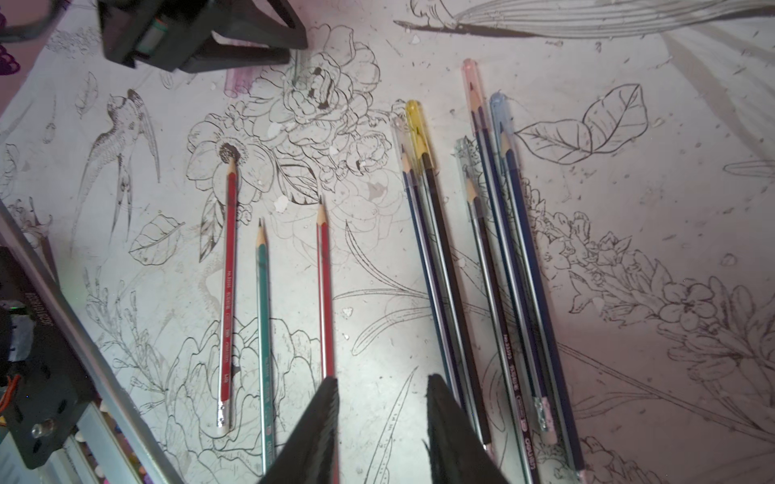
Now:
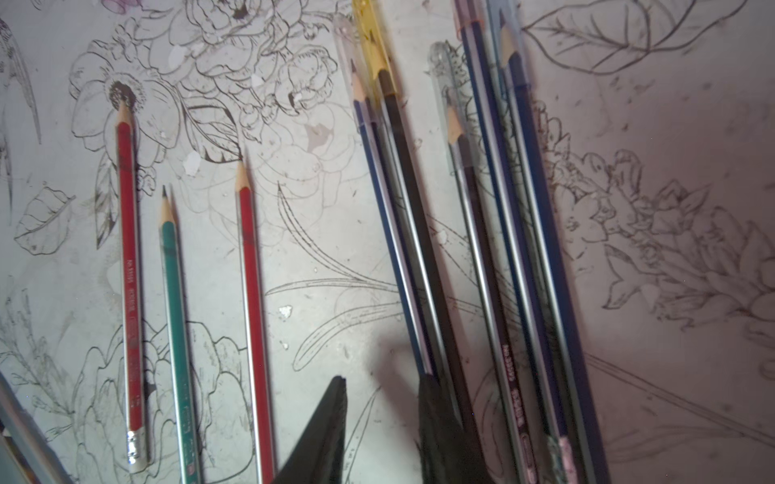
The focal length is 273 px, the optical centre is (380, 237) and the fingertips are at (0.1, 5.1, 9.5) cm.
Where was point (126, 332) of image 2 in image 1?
[222, 325]
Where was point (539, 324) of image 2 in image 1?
[527, 322]
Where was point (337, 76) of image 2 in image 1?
[391, 152]
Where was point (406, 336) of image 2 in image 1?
[434, 330]
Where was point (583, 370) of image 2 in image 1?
[557, 354]
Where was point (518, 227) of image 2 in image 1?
[513, 257]
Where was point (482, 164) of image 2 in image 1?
[489, 216]
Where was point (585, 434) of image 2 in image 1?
[559, 398]
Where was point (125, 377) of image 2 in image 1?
[218, 360]
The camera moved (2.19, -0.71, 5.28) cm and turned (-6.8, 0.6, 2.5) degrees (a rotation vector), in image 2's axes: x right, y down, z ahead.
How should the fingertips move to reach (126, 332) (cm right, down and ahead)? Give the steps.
Same point in image 1: (222, 325)
Lens distortion: small
Without the rotation = (222, 325) rotated by (6.8, -0.6, -2.5) degrees = (226, 297)
Disparity in x = 226 - 126 = 100 px
Pixels from centre = 226 - 380 = -154 px
Depth = (focal length * move right - pixels from centre * move ahead) / disparity = (273 * 2.19 - (-154) * 5.28) / 100 = (597.87 - (-813.12)) / 100 = 1410.99 / 100 = 14.1 cm
Right of the camera ~ -13.2 cm
Down from the camera ~ 4.6 cm
Offset = (right, down, depth) - fingertips = (-13.2, 4.6, 14.1) - (0.1, 5.1, 9.5) = (-13.3, -0.5, 4.6) cm
Is that point where the fingertips would close? no
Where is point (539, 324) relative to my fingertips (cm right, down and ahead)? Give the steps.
Same point in image 1: (527, 322)
Lens distortion: small
Without the rotation = (527, 322) rotated by (6.8, -0.6, -2.5) degrees = (522, 281)
Disparity in y = 281 - 324 = -43 px
Pixels from centre = 281 - 237 = 44 px
Depth = (focal length * move down - pixels from centre * move ahead) / disparity = (273 * (-0.71) - 44 * 5.28) / (-43) = (-193.83 - 232.32) / (-43) = -426.15 / (-43) = 9.9 cm
Right of the camera ~ 5.8 cm
Down from the camera ~ 2.9 cm
Offset = (right, down, depth) - fingertips = (5.8, 2.9, 9.9) - (0.1, 5.1, 9.5) = (5.7, -2.2, 0.4) cm
Is that point where the fingertips would close? no
